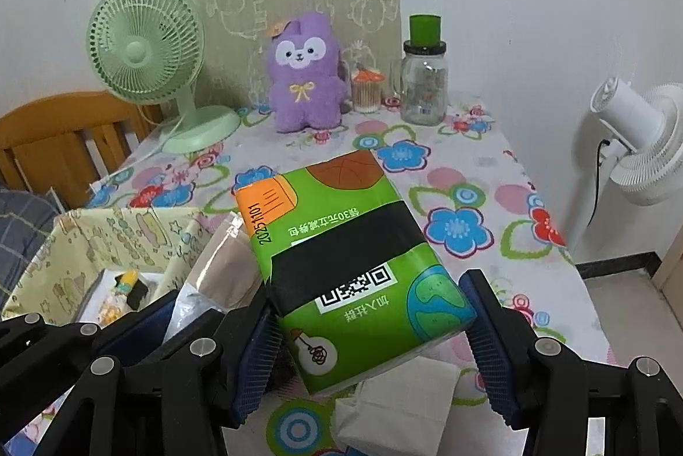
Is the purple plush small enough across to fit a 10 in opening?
Yes.
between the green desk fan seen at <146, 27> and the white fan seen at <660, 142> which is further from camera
Looks like the white fan.
